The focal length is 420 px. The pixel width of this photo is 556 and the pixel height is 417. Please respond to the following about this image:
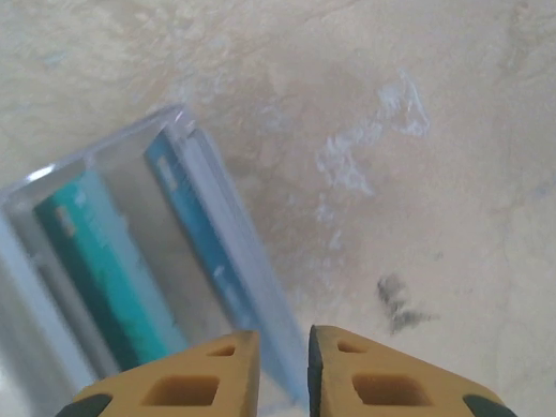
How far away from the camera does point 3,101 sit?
0.178 meters

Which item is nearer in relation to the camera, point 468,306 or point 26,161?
point 26,161

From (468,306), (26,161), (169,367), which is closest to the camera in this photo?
(169,367)

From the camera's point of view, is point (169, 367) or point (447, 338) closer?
point (169, 367)

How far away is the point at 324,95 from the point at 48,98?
0.119m

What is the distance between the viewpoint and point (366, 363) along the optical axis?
0.074 metres

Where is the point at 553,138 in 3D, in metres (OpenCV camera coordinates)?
(0.133, -0.034, 0.199)

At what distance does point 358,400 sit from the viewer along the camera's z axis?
6.3 cm

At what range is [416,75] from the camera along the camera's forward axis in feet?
0.622

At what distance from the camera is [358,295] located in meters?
0.202

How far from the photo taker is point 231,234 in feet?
0.369

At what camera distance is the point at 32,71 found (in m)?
0.177

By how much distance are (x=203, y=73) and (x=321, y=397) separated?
15.0cm

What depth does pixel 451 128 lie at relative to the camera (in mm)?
194

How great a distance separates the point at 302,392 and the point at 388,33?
0.500 ft

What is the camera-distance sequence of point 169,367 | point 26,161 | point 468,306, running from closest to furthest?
1. point 169,367
2. point 26,161
3. point 468,306

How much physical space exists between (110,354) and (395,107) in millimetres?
153

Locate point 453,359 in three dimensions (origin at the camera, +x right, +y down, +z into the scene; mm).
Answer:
(88, 75, 211)

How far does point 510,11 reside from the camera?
0.189 metres

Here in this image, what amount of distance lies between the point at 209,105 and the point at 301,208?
0.203 feet

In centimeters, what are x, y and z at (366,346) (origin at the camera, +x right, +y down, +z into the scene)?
(1.7, 2.6, 8.1)

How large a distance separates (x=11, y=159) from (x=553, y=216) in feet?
0.829

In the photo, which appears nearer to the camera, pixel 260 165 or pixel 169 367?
pixel 169 367
